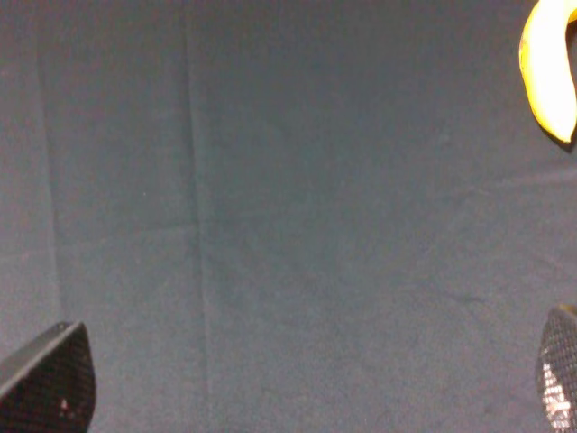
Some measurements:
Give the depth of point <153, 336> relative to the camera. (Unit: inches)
Roughly 13.9 in.
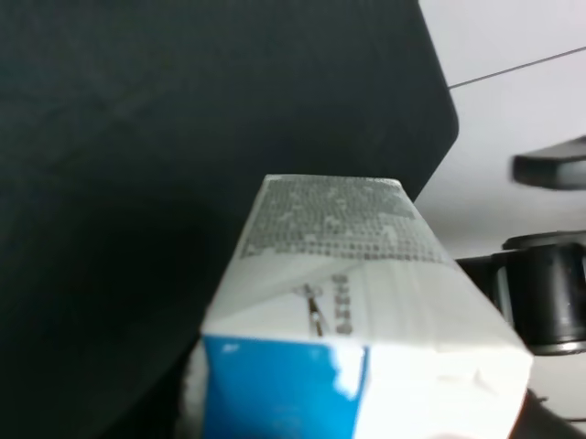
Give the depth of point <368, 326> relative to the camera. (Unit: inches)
Roughly 2.8 in.
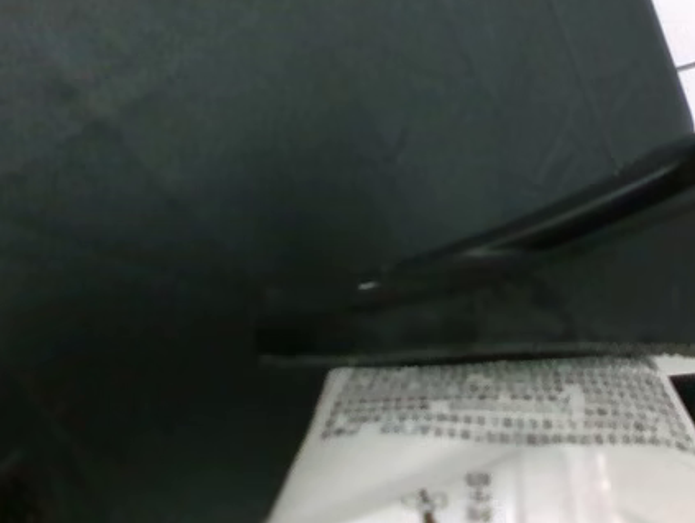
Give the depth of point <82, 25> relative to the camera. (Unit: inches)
Roughly 14.2 in.
